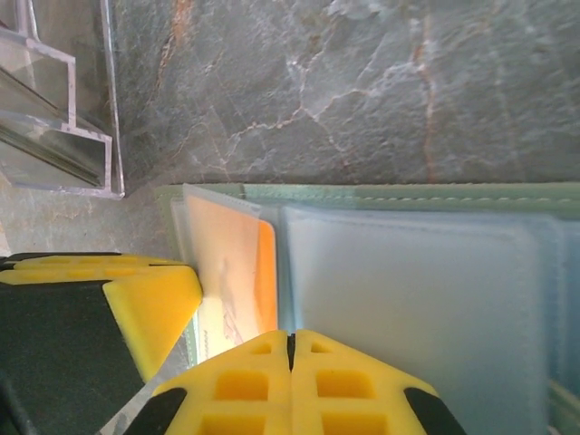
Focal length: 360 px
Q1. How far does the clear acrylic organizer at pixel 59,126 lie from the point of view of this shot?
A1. Approximately 15.3 centimeters.

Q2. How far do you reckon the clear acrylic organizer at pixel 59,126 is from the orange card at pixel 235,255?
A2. Approximately 10.3 centimeters.

